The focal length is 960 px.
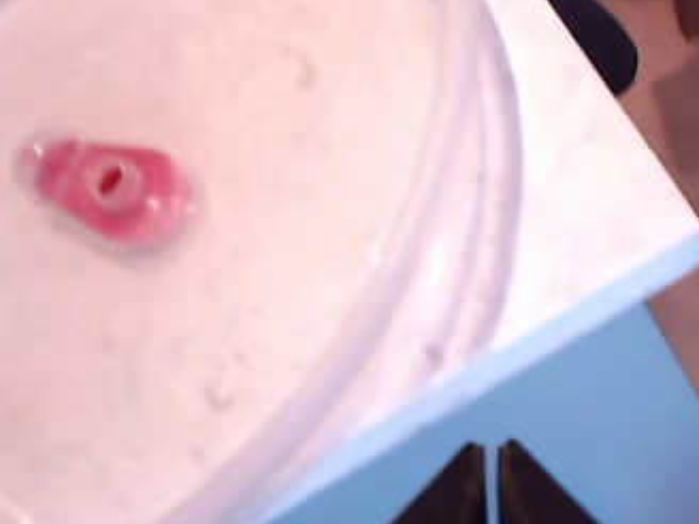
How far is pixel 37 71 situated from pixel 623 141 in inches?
8.51

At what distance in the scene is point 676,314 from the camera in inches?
41.09

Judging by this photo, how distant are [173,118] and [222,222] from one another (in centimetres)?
4.6

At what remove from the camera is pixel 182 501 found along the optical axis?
26.2 centimetres

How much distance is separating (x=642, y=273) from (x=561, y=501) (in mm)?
134

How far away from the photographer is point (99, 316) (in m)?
0.300

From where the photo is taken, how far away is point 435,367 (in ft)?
0.796

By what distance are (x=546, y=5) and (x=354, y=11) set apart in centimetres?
6.2

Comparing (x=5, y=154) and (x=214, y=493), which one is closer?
(x=214, y=493)

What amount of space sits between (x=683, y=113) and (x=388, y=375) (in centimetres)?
97.2

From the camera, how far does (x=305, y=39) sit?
0.305 m

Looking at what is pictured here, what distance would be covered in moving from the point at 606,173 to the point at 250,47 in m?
0.130

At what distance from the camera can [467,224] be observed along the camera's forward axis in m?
0.253

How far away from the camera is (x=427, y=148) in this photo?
0.883 ft

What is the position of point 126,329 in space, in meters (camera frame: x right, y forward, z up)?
(-0.065, 0.294, -0.020)

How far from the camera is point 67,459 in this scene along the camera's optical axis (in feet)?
0.936

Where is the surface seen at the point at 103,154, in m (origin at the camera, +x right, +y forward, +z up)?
(-0.076, 0.313, 0.034)

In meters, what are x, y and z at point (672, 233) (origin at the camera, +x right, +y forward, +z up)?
(0.078, 0.228, 0.007)

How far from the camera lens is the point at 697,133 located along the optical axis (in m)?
1.099
